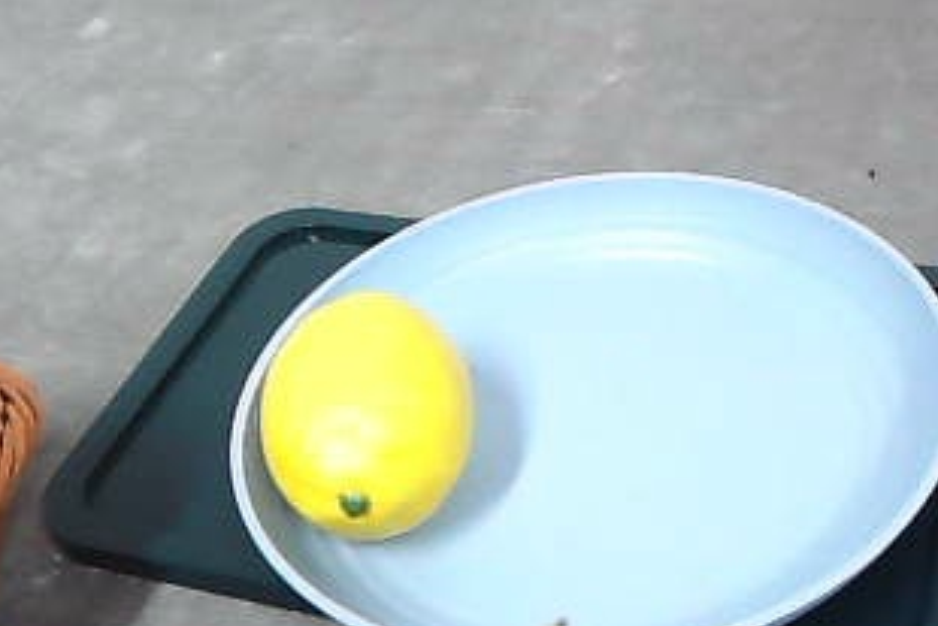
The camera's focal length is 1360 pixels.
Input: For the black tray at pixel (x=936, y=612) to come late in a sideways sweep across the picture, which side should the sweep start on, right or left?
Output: Left
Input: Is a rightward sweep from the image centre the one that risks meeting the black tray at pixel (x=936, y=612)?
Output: Yes
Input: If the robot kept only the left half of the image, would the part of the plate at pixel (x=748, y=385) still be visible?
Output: No
